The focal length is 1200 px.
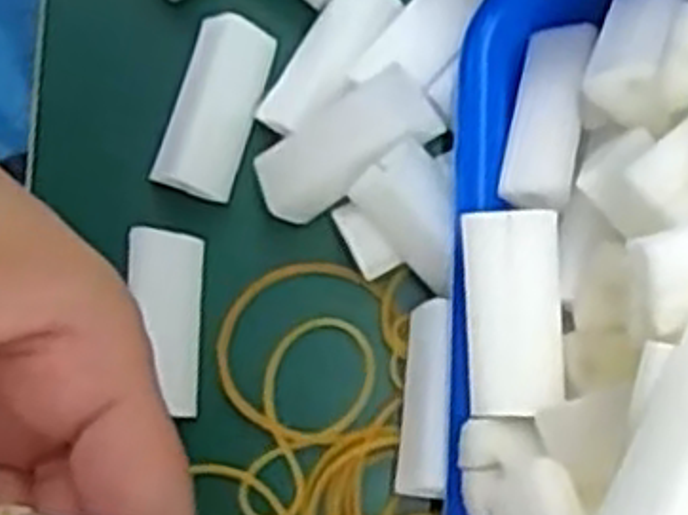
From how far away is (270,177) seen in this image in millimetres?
299

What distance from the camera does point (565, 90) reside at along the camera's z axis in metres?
0.28

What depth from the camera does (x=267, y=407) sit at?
0.30m

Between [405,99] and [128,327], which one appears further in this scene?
[405,99]

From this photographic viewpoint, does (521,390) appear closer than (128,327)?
No

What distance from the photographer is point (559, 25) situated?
0.29 meters

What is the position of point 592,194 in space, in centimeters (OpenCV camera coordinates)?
(5.2, -1.3, 25.0)

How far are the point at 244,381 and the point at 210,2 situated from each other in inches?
4.01

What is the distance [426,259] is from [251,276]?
0.05m

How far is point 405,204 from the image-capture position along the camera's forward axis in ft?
0.93

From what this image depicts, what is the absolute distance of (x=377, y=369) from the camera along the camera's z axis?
0.30 m

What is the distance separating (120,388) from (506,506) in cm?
8.4

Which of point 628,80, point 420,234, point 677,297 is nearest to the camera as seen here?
point 677,297

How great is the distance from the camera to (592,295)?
0.827 ft

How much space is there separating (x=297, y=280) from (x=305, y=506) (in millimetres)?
57

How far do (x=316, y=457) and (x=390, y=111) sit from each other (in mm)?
87

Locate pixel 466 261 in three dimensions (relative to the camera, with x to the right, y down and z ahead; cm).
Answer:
(2.7, 0.1, 26.5)

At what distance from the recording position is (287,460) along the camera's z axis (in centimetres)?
29.7

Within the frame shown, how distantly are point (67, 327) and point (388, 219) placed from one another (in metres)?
0.09

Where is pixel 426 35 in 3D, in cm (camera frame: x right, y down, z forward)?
(2.1, -5.7, 30.7)

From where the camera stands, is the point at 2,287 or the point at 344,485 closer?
the point at 2,287

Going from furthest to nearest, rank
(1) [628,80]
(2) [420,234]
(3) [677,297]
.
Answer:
(2) [420,234], (1) [628,80], (3) [677,297]

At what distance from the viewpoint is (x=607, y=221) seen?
250mm
